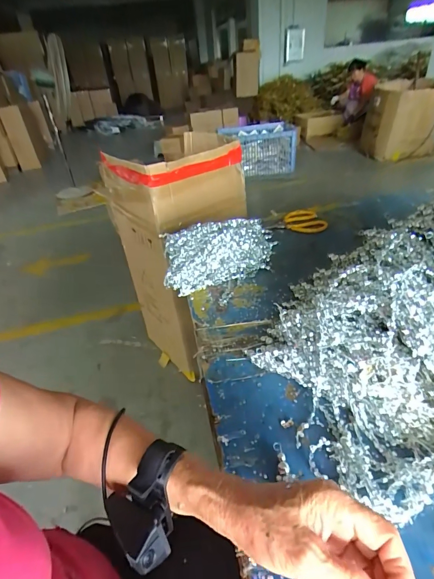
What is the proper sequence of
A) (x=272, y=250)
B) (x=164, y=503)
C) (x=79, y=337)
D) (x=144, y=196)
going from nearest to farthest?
(x=164, y=503), (x=272, y=250), (x=144, y=196), (x=79, y=337)

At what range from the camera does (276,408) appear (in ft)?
1.27

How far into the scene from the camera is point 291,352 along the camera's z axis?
416mm

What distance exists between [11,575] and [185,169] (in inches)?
33.30

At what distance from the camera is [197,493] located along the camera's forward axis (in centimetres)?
24.7

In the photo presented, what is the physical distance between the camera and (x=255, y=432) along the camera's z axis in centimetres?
36.5

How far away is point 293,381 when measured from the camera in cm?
41.4

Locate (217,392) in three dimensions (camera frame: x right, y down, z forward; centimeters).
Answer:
(0.0, 13.2, 41.2)

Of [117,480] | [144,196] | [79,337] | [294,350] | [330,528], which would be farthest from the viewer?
[79,337]

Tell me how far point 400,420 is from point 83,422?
1.096 feet

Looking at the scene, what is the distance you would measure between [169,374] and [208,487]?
115.3cm

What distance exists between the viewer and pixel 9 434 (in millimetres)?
266

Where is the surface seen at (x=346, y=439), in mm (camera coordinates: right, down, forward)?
(137, 159, 339)

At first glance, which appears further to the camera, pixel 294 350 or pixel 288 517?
pixel 294 350

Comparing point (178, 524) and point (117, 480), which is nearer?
point (117, 480)

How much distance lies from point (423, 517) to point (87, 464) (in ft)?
1.04

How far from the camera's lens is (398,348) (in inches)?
13.09

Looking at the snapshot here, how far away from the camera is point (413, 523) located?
0.926 feet

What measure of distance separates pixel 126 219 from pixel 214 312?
709 mm

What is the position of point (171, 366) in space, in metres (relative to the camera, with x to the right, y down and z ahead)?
(-0.199, 0.334, 1.385)

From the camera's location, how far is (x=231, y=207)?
104.6 centimetres

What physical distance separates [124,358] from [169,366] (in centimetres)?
25.4

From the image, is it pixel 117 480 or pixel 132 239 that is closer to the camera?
pixel 117 480
